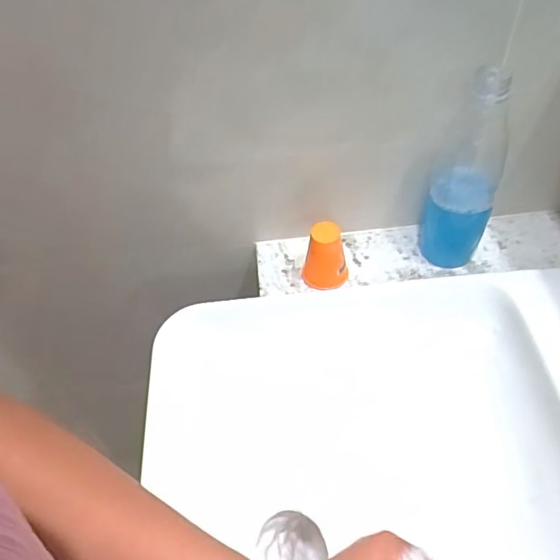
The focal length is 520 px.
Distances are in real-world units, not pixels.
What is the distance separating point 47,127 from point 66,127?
0.057ft

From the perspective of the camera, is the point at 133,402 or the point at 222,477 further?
the point at 133,402

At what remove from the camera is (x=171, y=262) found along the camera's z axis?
65.4 centimetres

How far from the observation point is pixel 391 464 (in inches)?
20.60

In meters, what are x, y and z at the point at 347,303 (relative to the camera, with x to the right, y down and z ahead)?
(0.068, 0.024, 0.519)

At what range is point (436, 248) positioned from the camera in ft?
1.866

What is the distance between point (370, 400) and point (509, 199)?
288mm

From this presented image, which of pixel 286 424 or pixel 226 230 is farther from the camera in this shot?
pixel 226 230

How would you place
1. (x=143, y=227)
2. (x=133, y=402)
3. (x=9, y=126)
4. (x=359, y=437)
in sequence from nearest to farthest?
(x=9, y=126), (x=359, y=437), (x=143, y=227), (x=133, y=402)

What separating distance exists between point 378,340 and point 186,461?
243 millimetres

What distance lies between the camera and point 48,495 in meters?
0.293

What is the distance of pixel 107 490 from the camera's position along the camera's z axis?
313mm

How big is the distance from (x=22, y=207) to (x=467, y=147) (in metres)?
0.473

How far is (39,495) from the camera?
0.951 ft

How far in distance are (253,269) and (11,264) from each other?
29.7 cm

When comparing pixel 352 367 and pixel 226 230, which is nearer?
pixel 352 367

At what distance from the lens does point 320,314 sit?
525 millimetres

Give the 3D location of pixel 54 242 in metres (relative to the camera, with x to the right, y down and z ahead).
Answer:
(-0.269, -0.044, 0.621)

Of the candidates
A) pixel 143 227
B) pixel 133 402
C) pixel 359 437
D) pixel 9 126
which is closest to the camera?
pixel 9 126

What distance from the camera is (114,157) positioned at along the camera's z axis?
516mm

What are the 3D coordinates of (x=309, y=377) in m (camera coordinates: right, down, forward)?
(0.031, 0.103, 0.548)

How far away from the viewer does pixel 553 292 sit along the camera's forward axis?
50.0 cm

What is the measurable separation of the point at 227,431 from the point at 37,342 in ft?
1.082
